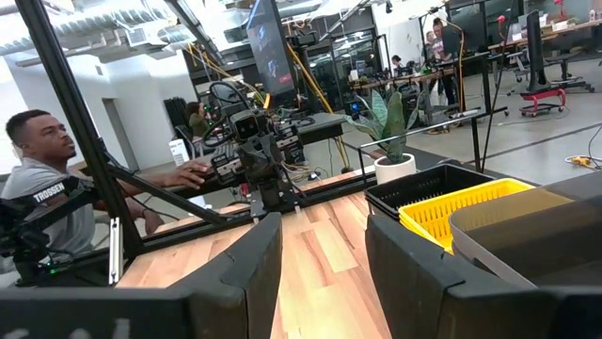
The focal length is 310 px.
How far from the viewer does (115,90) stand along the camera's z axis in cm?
471.4

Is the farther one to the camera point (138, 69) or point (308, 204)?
point (138, 69)

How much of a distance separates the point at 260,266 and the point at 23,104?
5295 mm

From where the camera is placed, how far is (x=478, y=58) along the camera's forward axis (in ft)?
13.066

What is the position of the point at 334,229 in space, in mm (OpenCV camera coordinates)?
(73, 120, 640)

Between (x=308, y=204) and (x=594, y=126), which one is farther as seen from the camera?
(x=594, y=126)

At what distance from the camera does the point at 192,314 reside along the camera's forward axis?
0.035 metres

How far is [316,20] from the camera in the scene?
470.3 cm

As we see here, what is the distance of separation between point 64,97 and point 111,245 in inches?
13.11

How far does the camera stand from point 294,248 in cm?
60.0

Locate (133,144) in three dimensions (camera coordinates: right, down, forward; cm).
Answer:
(-269.2, -44.0, 489.4)

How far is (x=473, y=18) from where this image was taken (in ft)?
13.121

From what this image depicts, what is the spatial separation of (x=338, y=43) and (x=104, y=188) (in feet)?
15.046

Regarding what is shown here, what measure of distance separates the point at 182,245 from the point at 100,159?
27.2 centimetres

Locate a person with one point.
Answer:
(38, 170)

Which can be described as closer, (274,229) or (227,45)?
(274,229)

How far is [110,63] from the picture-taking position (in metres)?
4.629
